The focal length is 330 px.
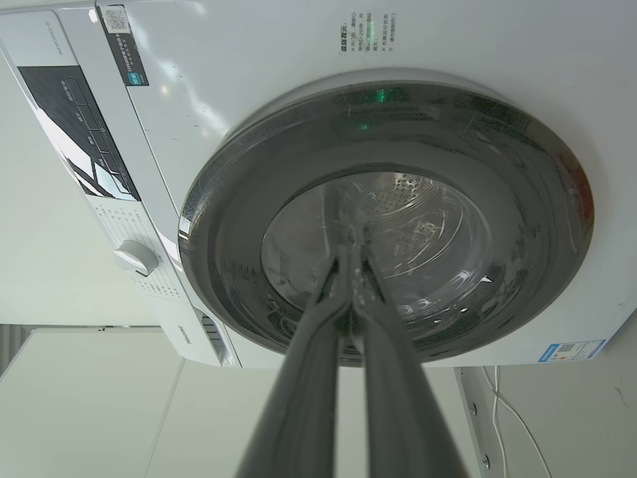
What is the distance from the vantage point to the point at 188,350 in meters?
0.622

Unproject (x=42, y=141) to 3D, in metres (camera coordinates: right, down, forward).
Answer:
(-0.365, -0.130, 0.451)

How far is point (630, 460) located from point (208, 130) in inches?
35.48

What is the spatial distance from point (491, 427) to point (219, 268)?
1228mm

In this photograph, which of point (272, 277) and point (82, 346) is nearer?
point (272, 277)

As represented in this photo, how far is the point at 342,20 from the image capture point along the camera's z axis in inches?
11.01

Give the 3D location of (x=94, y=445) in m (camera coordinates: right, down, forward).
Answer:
(-0.793, 0.733, 1.195)

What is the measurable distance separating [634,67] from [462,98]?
0.199m

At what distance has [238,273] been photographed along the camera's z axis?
0.435 m

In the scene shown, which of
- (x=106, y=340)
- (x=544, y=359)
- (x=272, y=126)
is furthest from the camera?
(x=106, y=340)

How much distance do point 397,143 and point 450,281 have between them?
11.12 inches

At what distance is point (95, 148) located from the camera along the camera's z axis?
39.7cm

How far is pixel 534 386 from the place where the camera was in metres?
0.878

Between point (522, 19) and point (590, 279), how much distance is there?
1.341ft

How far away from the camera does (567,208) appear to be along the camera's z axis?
334mm

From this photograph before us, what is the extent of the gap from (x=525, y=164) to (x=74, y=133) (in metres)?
0.488

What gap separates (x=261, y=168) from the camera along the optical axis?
321mm

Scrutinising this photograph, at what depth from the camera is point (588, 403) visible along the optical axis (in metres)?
0.662

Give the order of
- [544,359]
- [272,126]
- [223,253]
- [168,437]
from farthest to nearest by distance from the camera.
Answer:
[168,437]
[544,359]
[223,253]
[272,126]

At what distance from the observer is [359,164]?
323 mm

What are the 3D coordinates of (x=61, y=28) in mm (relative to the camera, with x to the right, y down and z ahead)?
(-248, -203, 321)

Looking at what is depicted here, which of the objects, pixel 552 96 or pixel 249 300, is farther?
pixel 249 300

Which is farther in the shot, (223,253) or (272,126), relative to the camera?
(223,253)
